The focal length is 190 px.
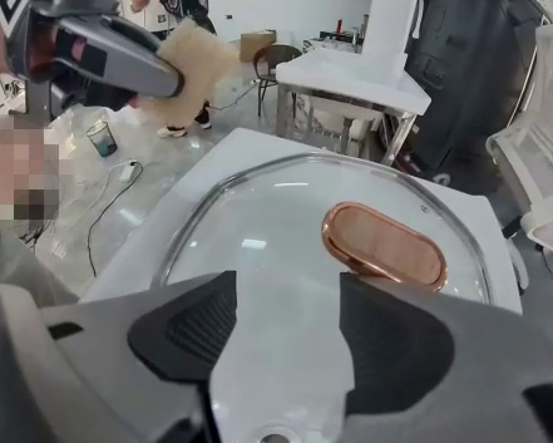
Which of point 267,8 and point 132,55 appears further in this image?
point 267,8

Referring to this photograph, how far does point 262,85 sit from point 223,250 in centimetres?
222.8

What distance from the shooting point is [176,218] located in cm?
18.0

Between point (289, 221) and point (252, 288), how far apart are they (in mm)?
70

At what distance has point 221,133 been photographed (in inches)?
61.68

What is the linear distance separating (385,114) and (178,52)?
0.882m

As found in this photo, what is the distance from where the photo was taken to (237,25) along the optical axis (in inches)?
116.13

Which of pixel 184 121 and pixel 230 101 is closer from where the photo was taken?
pixel 184 121

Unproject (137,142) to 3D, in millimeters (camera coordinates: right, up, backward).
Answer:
(-1343, 680, -1459)

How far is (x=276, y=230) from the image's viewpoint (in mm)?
181

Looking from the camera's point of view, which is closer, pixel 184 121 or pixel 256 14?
pixel 184 121

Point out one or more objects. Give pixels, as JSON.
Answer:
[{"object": "round glass pot lid", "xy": [256, 231]}]

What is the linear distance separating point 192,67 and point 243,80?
9.957ft

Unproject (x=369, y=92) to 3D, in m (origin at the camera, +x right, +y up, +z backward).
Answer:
(0.267, 0.359, -0.415)

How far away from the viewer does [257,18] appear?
2706 millimetres

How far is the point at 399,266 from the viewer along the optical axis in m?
0.098

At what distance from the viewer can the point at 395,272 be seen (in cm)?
9.7

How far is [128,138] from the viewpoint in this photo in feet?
4.883
